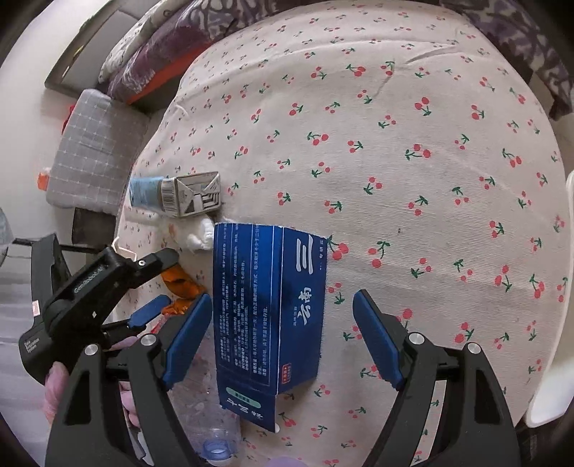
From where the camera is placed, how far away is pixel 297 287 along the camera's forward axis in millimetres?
125

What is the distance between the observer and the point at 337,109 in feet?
0.497

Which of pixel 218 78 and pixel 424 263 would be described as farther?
pixel 218 78

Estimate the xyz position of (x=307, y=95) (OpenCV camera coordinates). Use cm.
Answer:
(2.2, -12.6, 16.6)

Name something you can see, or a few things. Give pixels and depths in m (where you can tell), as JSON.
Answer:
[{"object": "carton", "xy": [179, 193], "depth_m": 0.158}, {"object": "tissue", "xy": [197, 233], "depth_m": 0.180}, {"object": "grey checked cushion", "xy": [90, 150]}, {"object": "clear bottle", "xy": [208, 413]}, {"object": "flat dark blue box", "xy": [266, 309], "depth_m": 0.118}]

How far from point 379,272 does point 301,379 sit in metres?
0.087

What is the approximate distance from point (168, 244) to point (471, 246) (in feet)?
0.958

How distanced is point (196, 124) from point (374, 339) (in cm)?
29.6

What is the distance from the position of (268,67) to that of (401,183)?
0.611 ft

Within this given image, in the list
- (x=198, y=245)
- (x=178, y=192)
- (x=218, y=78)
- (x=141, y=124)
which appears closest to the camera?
(x=178, y=192)

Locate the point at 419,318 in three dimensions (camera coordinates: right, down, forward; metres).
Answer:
(0.084, 0.049, 0.111)

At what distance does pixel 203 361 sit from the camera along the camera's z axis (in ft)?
0.624

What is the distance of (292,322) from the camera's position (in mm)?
121

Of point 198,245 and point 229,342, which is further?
point 198,245

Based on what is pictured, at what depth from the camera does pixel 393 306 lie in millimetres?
121

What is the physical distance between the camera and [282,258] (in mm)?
118

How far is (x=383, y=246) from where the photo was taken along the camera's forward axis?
0.421ft

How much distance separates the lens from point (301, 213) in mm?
159
